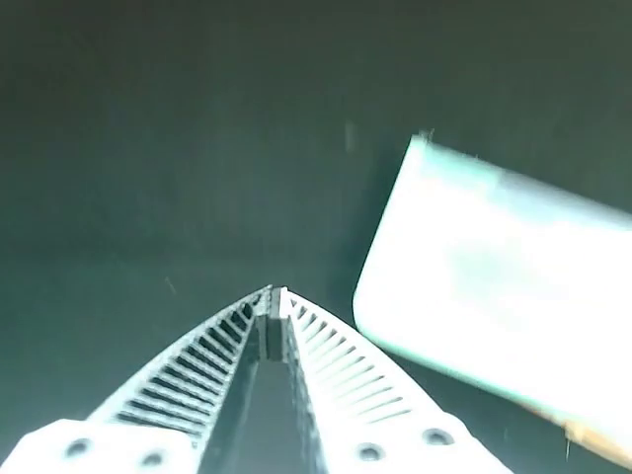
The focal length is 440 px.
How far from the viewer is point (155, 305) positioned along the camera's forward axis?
0.316 meters

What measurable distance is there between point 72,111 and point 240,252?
0.197 meters

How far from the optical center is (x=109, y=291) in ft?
1.055

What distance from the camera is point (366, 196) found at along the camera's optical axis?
0.327m

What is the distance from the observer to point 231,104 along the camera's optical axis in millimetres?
365

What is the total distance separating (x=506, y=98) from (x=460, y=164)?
0.230ft

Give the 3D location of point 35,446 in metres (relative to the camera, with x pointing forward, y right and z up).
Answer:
(0.071, -0.045, -0.034)

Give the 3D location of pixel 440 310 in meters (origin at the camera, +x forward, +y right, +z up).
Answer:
(0.297, 0.083, -0.049)

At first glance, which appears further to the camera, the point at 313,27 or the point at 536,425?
the point at 313,27

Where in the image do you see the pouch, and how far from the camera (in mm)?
(504, 268), 302 mm

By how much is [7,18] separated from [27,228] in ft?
0.682

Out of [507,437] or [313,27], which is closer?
[507,437]

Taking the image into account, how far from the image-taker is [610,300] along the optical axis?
29.0 cm

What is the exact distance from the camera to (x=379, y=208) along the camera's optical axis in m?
0.323

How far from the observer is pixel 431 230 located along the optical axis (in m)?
0.314

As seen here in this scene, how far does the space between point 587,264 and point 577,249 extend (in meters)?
0.011

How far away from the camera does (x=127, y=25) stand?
1.299 feet
